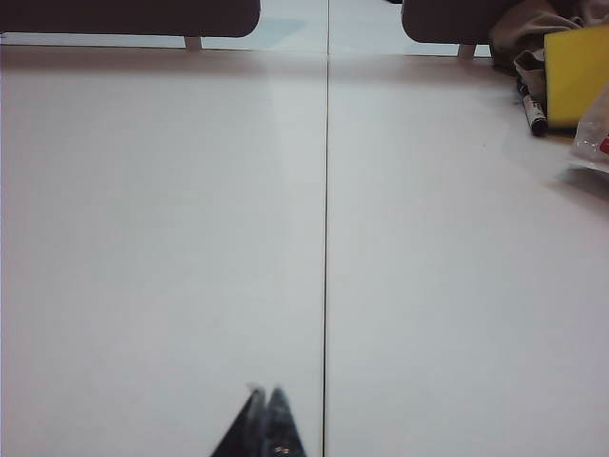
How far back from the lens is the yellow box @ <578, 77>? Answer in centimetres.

43.2 cm

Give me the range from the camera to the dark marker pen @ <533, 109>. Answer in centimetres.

46.2 cm

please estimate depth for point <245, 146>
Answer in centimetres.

41.5 cm

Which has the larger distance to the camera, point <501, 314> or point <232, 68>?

Point <232, 68>

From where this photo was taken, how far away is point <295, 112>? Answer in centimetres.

47.6 cm

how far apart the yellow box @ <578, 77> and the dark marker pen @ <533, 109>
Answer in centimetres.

4.8 cm

